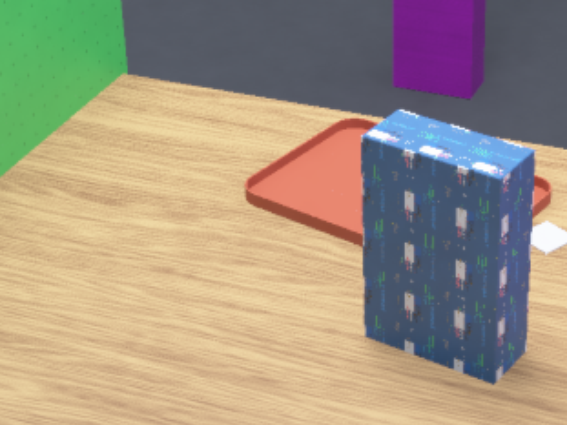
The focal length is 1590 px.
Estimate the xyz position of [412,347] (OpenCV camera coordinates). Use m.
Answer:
(0.122, 0.127, 1.498)

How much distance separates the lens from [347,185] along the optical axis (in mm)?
1776

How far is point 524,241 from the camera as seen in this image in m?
1.42

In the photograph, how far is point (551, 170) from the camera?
70.57 inches

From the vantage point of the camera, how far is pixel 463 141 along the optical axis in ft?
4.60

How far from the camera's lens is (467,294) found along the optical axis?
1426mm

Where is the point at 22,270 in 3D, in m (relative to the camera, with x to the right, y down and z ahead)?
(-0.263, 0.059, 1.660)

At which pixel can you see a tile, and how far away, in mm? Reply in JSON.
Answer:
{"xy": [549, 238], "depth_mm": 1666}

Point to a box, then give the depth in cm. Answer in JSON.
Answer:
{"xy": [447, 243], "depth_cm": 141.3}

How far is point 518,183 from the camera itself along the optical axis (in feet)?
4.51

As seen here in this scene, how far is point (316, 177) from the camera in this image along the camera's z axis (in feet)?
5.88

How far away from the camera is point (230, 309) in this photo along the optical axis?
1583 mm
